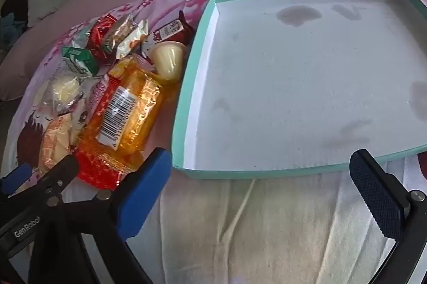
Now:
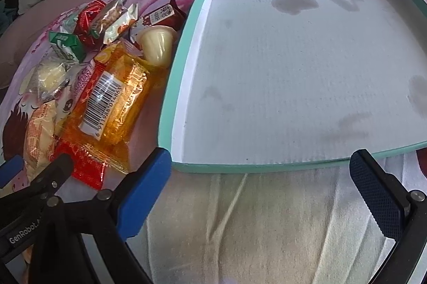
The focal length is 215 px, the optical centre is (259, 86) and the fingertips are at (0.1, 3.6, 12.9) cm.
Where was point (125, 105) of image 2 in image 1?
[140, 118]
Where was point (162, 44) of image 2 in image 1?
[173, 58]
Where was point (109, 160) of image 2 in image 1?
[125, 169]
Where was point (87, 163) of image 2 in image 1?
[103, 171]
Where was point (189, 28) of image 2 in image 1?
[198, 43]
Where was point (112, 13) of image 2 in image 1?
[123, 29]
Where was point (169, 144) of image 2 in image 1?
[182, 153]
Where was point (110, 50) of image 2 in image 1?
[123, 65]
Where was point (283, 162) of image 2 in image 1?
[288, 167]
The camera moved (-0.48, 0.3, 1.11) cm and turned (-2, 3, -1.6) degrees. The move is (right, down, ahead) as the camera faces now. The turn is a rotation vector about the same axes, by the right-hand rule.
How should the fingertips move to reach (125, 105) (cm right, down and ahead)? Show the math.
Same point in image 1: (140, 118)
Lens distortion: too large to triangulate
Depth: about 14.9 cm
Right of the camera: about -10.8 cm
Down from the camera: about 1.5 cm
From the fingertips = (right, down, depth) - fingertips = (-10.8, 1.5, 14.9) - (0.1, 3.6, 12.9) = (-10.9, -2.1, 2.0) cm
If I closed now, would that point be between the fingertips? no
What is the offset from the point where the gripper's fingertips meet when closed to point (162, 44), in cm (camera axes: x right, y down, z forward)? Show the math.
Same point in image 1: (173, 58)
Lens distortion: too large to triangulate
Depth: about 19.9 cm
Right of the camera: about -9.7 cm
Down from the camera: about -4.4 cm
From the fingertips = (right, down, depth) - fingertips = (-9.7, -4.4, 19.9) - (0.1, 3.6, 12.9) = (-9.8, -8.0, 7.0) cm
If I closed now, would that point be between the fingertips? no
